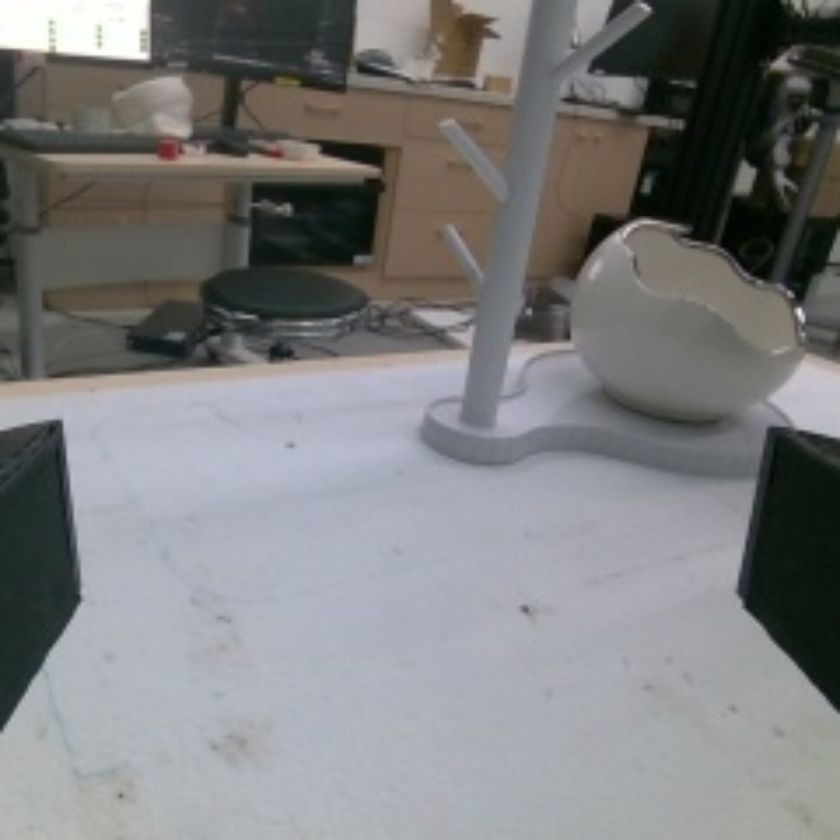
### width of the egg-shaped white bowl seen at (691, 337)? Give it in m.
The width of the egg-shaped white bowl seen at (691, 337) is 0.126 meters.

